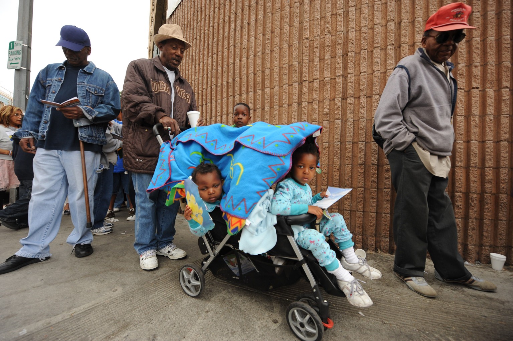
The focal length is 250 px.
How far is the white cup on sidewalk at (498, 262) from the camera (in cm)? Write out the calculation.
Opposite edges: (497, 253), (497, 270)
Real size ≈ 16.4 cm
Apparent size = 270 − 253 = 17 px
Distance from the camera = focal length × real size ÷ apparent size = 250 × 16.4 ÷ 17 = 241.2 cm
